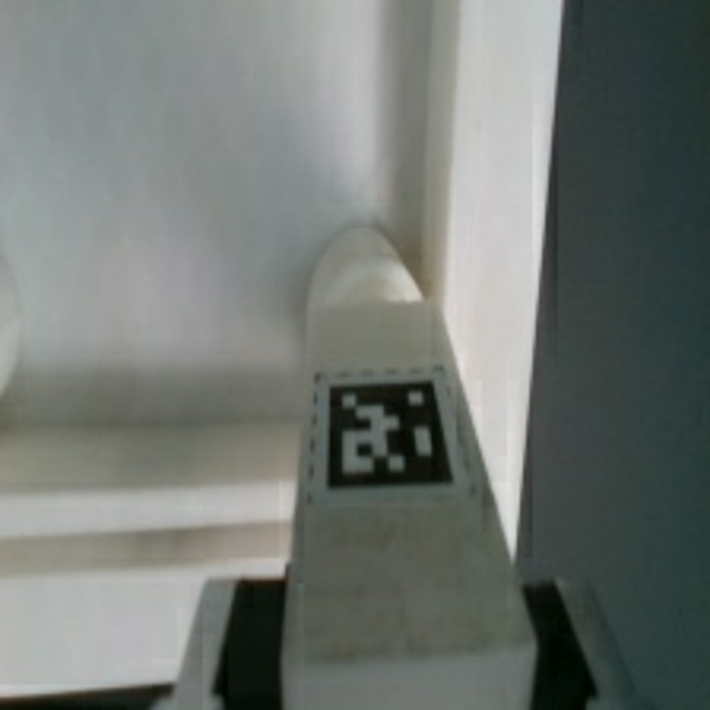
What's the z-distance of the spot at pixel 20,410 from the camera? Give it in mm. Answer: 147 mm.
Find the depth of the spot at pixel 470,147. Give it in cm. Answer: 13.0 cm.
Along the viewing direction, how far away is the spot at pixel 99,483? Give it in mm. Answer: 133 mm.
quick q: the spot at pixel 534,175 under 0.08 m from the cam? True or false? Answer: False.
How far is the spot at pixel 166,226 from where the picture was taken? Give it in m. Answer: 0.146 m.
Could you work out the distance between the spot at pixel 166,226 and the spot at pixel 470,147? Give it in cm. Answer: 8.7 cm.
